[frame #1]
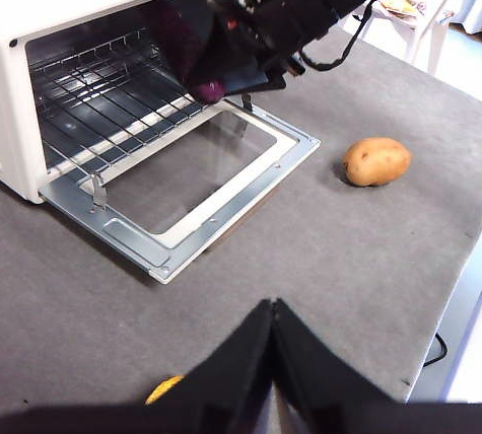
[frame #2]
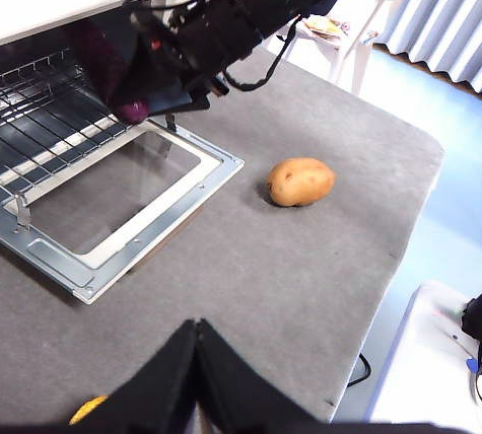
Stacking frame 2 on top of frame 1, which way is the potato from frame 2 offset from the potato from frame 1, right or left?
Left
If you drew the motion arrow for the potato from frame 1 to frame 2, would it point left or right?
Left
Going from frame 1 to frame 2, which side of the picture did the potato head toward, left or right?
Left
